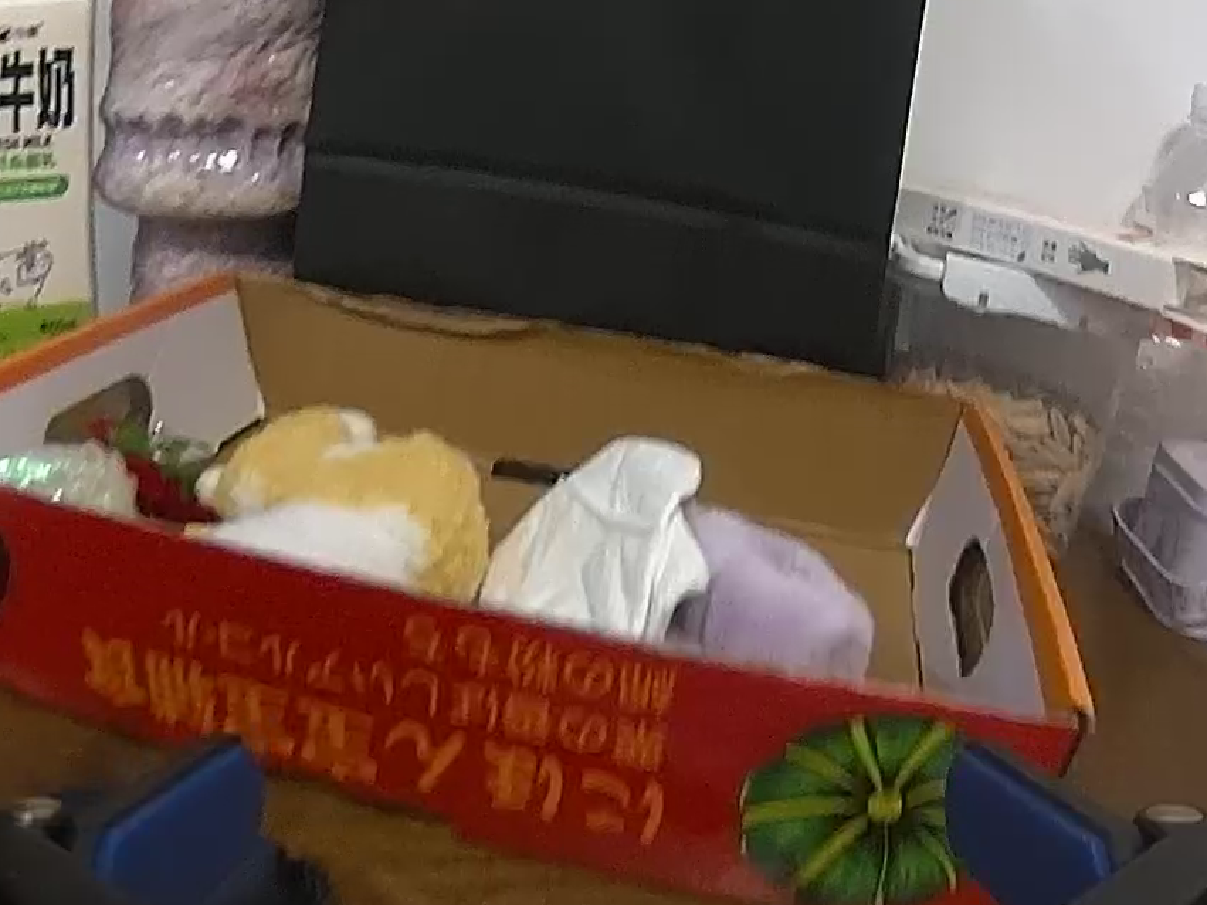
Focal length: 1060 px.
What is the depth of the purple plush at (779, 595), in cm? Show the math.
Physical size ≈ 3.9 cm
Edge pixels: (710, 583), (869, 612)
Size in pixels = √((869 - 710)² + (612 - 583)²) = 162 px
Distance from the camera = focal length × physical size / size in pixels = 1060 × 3.9 / 162 = 25.5 cm
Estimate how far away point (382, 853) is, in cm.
24.3
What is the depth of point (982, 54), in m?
0.465
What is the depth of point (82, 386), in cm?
35.2
